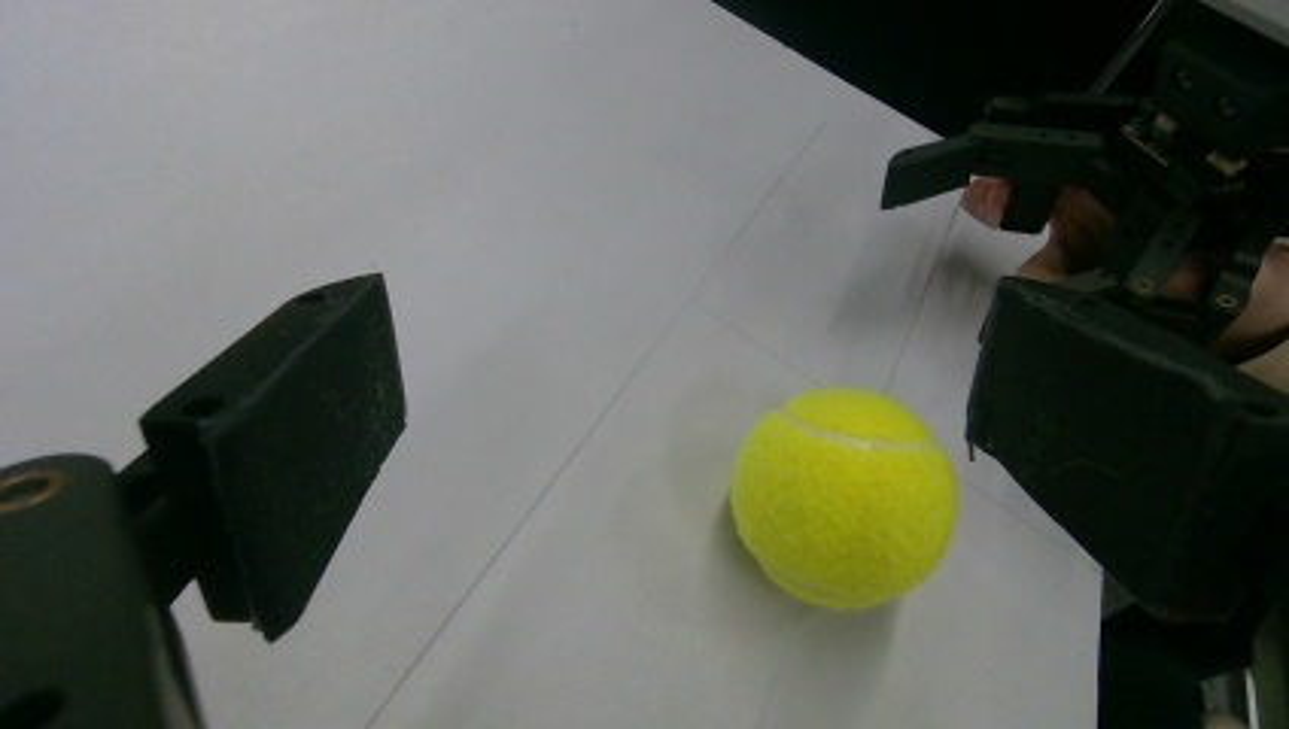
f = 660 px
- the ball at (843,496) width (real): 0.06 meters
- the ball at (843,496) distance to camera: 0.18 meters
